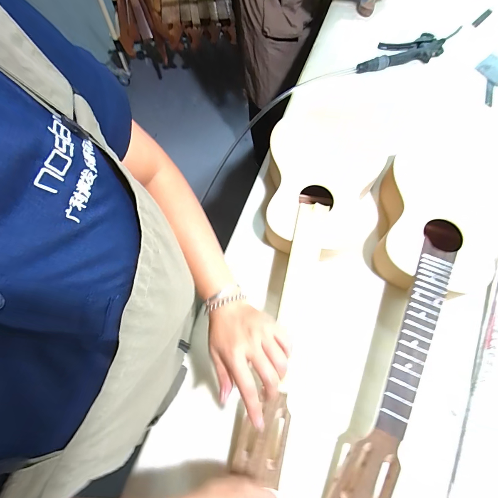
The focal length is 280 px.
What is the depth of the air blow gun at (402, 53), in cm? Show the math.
Opposite edges: (355, 72), (462, 26)
Real size ≈ 27.7 cm
Size in the image = sqrt((462 - 355)^2 + (72 - 26)^2) = 116 px
Distance = focal length * real size / size in the image = 280 * 27.7 / 116 = 66.9 cm
